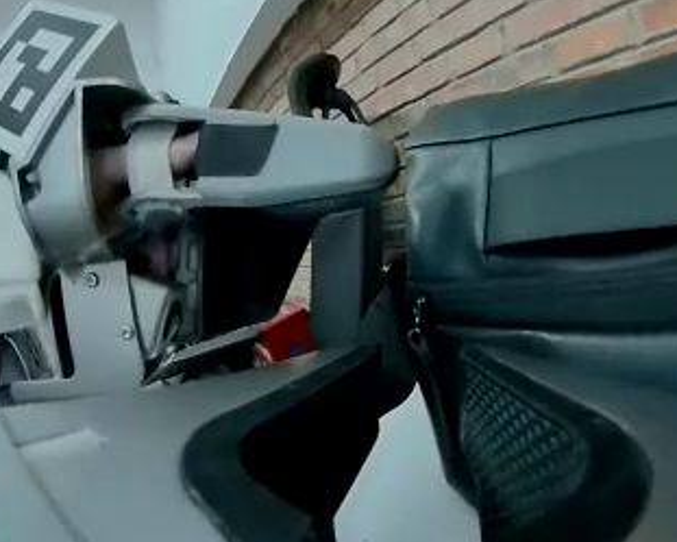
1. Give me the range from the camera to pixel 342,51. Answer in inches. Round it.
26 in
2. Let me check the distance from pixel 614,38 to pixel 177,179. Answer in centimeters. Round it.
47 cm
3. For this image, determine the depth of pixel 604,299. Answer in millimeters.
87 mm
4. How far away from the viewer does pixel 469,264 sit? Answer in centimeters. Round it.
12 cm
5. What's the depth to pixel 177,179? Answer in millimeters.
117 mm
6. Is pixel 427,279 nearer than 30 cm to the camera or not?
yes
